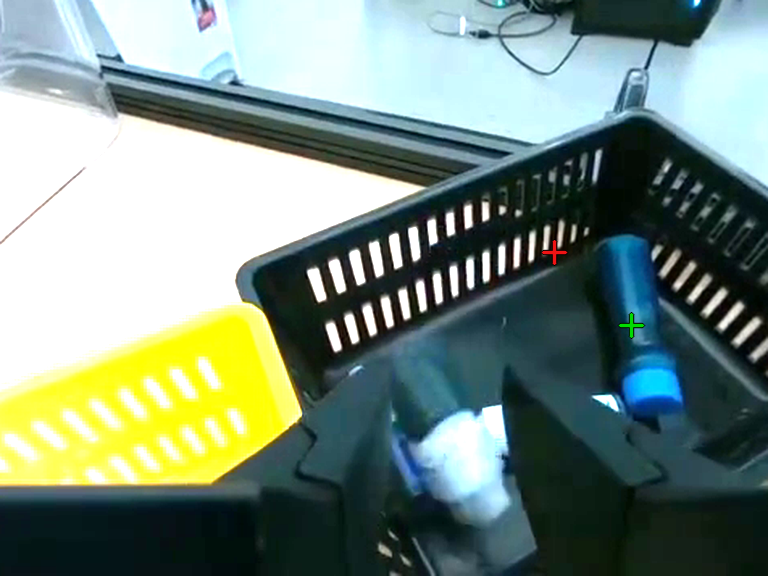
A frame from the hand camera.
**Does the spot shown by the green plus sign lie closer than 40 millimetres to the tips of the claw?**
no

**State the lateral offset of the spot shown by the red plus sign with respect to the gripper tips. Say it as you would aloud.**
fifty-two millimetres right

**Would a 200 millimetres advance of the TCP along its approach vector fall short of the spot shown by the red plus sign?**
no

